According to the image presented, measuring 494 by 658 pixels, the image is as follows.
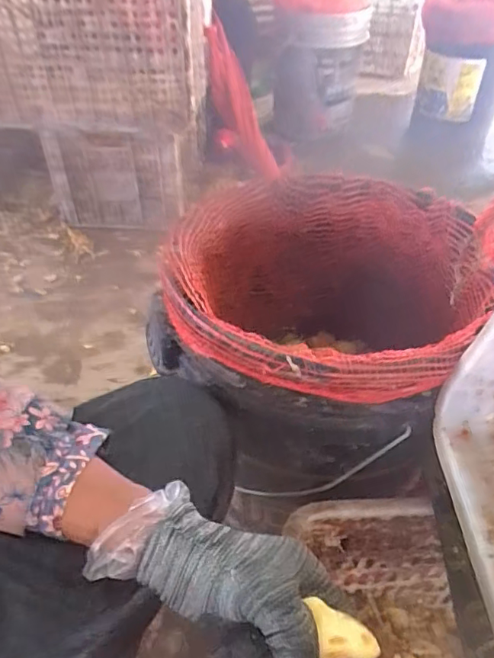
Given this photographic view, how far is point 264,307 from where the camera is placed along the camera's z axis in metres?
0.76

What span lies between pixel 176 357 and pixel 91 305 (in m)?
0.75

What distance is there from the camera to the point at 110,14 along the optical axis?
1.08m

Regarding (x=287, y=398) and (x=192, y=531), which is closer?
(x=192, y=531)

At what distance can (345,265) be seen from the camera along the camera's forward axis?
720 mm

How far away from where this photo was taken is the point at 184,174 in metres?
1.36

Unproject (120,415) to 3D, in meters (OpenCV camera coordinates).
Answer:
(-0.100, 0.069, 0.407)

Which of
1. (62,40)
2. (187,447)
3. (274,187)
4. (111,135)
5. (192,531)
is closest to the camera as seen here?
(192,531)

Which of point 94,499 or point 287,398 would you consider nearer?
point 94,499

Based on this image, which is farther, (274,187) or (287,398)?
(274,187)

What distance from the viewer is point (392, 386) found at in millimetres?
417

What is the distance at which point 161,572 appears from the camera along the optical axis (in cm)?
28.9

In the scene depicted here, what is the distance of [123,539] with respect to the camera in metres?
0.29

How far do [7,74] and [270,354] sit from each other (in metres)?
1.08

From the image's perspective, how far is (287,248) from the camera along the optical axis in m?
0.71

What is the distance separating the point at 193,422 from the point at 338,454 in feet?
0.48

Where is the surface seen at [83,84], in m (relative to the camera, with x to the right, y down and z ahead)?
(-0.347, -0.511, 1.169)

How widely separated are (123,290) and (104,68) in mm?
454

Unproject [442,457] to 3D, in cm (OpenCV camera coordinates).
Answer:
(15.3, 10.2, 40.4)

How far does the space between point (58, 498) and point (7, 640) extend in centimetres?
9.9

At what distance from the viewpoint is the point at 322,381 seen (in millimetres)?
414

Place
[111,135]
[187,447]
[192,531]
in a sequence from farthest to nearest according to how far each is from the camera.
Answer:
[111,135] > [187,447] > [192,531]

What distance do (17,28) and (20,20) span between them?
0.055 feet
